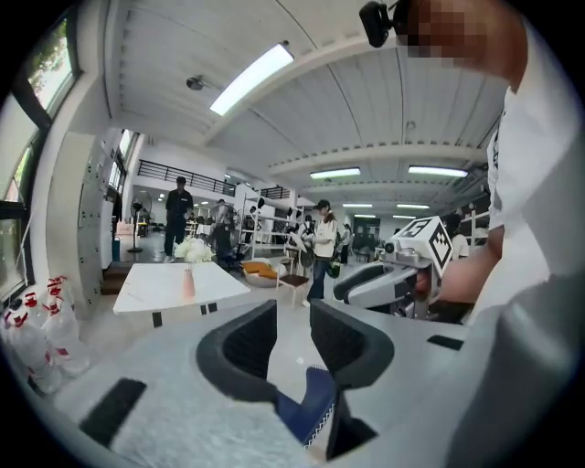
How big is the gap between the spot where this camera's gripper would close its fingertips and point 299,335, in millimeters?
1637

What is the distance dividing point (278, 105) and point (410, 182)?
3972mm

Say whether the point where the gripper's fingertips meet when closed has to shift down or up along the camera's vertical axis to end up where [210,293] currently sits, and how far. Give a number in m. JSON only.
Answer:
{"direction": "down", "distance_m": 0.274}

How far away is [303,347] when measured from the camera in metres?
1.137

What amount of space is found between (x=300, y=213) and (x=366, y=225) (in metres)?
2.533

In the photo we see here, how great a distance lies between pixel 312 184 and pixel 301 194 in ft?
2.038

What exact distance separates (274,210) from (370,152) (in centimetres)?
355.0

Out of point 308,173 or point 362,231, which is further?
point 362,231

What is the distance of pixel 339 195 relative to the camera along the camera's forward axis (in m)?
4.691

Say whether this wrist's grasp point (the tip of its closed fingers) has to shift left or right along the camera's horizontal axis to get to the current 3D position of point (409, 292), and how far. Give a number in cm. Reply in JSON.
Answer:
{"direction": "right", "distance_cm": 14.9}

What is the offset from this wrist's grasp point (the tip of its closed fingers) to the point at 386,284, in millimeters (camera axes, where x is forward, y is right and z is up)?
(32, 107, -10)

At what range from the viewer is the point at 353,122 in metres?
1.713

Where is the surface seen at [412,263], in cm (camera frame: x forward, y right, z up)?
(15.3, 16.9, -4.3)

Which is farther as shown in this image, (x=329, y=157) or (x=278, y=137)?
(x=329, y=157)

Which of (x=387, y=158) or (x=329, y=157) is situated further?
(x=329, y=157)

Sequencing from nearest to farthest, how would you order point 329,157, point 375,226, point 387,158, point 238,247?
point 387,158
point 329,157
point 238,247
point 375,226

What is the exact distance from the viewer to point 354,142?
2.188m

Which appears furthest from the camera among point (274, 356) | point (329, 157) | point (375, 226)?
point (375, 226)

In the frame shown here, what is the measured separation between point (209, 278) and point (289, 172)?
3650 millimetres

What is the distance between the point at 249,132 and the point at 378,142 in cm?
240.1

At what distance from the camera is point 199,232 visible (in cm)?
409.5

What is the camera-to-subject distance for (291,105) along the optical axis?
5.068 ft

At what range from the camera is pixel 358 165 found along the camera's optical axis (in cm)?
296.2

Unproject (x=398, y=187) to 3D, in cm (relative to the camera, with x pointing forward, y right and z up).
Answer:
(332.8, 314.3, 130.9)

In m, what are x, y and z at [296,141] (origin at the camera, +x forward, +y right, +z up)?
(2.427, 0.107, 1.801)

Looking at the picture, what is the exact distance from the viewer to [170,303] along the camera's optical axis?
0.462m

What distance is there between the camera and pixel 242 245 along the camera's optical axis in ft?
10.815
